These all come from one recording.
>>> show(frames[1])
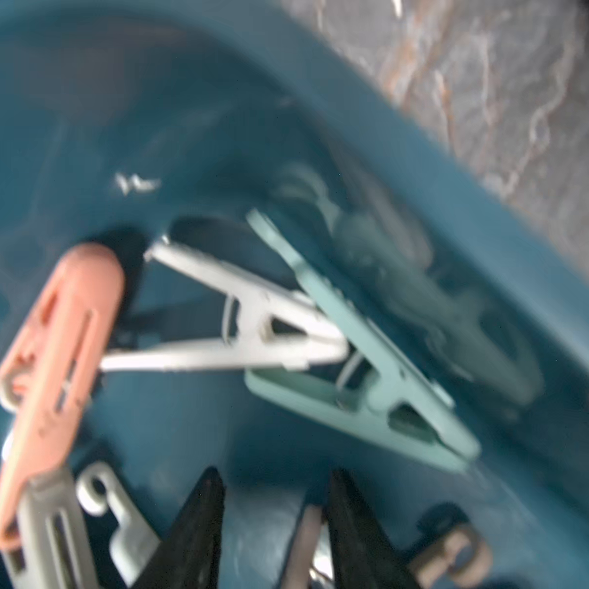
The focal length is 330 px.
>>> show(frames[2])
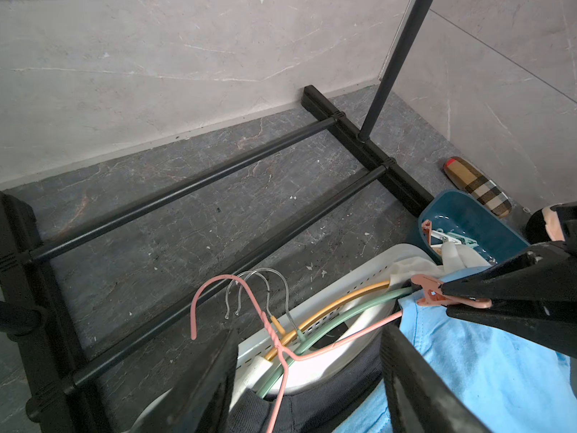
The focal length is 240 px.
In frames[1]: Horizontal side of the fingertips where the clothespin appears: left
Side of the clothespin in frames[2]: right.
